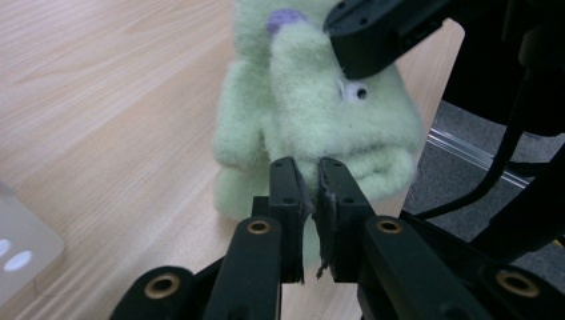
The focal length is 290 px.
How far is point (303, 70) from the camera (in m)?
0.108
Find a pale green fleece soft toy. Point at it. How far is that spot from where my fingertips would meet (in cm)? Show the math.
Where the fingertips would meet: pixel (307, 179), depth ≈ 11.4 cm
Pale green fleece soft toy: pixel (300, 114), depth ≈ 10.9 cm
Forward = object depth − fingertip depth = 10.9 − 11.4 = -0.5 cm
Right of the fingertips ≈ -0.3 cm
Down from the fingertips ≈ -2.5 cm
Total distance = √(forward² + right² + down²) = √((-0.5)² + (-0.3)² + (-2.5)²) = 2.6 cm
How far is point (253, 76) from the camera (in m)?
0.128
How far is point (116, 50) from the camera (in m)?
0.228
